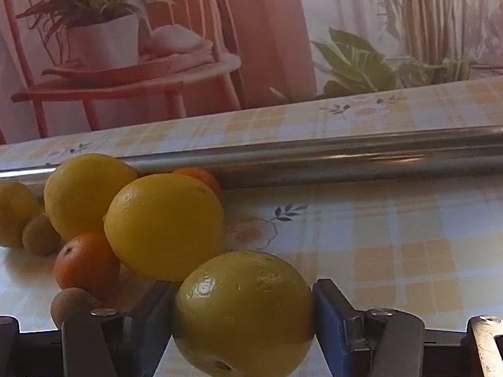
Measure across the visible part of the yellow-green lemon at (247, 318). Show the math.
Actual span ≈ 3.9 cm
Edge pixels: (173, 318), (313, 318)
Apparent span = 313 − 173 = 140 px
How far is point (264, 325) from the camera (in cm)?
12.1
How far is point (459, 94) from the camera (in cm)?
37.0
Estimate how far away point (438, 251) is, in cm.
22.2
